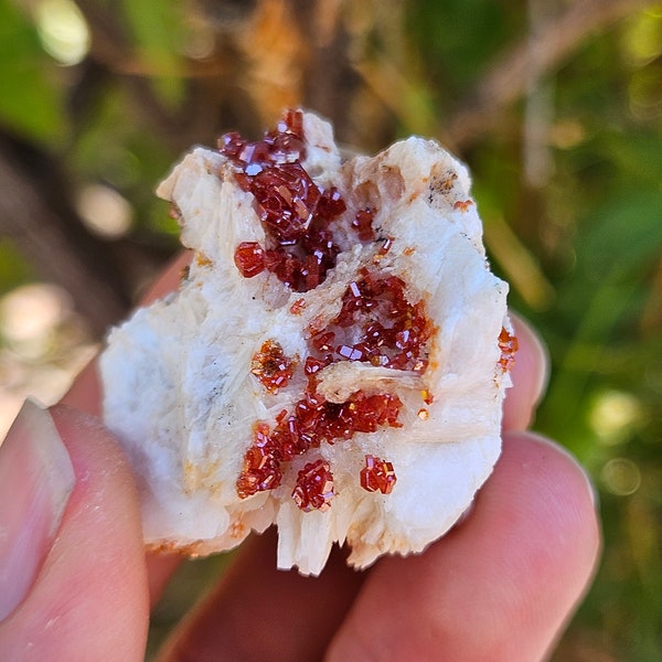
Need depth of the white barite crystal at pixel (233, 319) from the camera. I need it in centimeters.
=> The depth at the white barite crystal at pixel (233, 319) is 11.0 cm.
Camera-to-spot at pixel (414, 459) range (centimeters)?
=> Relative to the camera, the spot at pixel (414, 459) sits at a depth of 10.8 cm.
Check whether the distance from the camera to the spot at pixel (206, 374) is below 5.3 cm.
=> nope
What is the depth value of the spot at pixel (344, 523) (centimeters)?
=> The distance between the lens and the spot at pixel (344, 523) is 10.9 cm.
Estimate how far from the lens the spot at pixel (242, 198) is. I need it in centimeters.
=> The spot at pixel (242, 198) lies at roughly 10.8 cm from the camera.
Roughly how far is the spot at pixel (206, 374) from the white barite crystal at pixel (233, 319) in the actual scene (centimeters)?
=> A straight line from the spot at pixel (206, 374) to the white barite crystal at pixel (233, 319) would be 0.6 cm long.
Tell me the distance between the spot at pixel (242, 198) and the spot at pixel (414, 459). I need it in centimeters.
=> The distance of the spot at pixel (242, 198) from the spot at pixel (414, 459) is about 3.0 cm.
